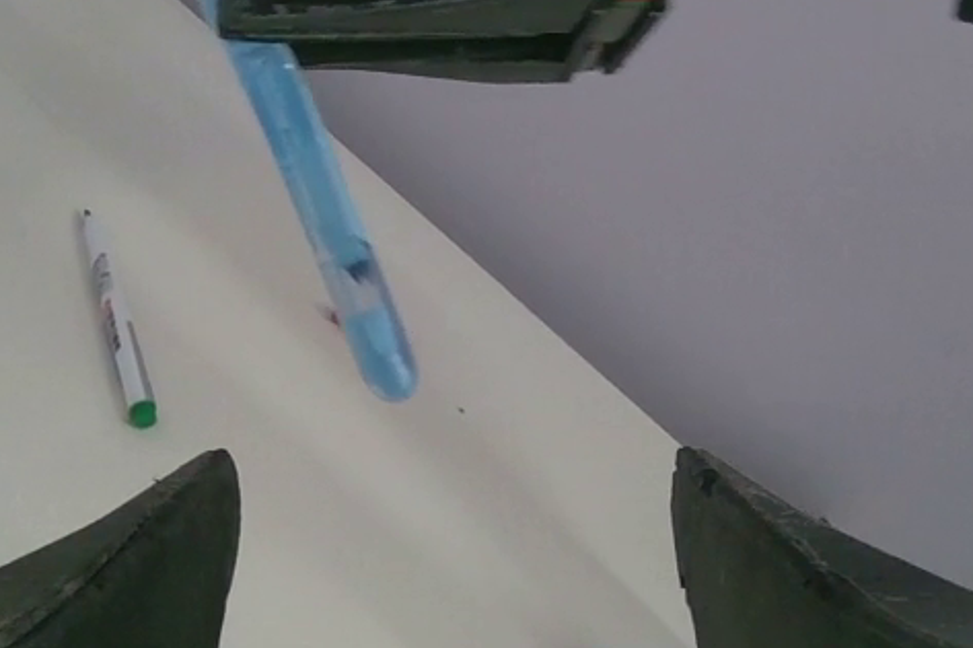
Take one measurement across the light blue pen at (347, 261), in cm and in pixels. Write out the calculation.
Real size ≈ 9.0 cm
Edge pixels: (258, 45), (404, 398)
Size in pixels = sqrt((404 - 258)^2 + (398 - 45)^2) = 382 px
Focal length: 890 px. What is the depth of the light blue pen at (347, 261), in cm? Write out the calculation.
Depth = focal length * real size / size in pixels = 890 * 9.0 / 382 = 21.0 cm
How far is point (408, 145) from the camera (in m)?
0.695
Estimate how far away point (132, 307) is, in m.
0.402
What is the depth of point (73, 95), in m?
0.495
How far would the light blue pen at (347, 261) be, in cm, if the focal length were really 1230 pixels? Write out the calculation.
Depth = focal length * real size / size in pixels = 1230 * 9.0 / 382 = 29.0 cm
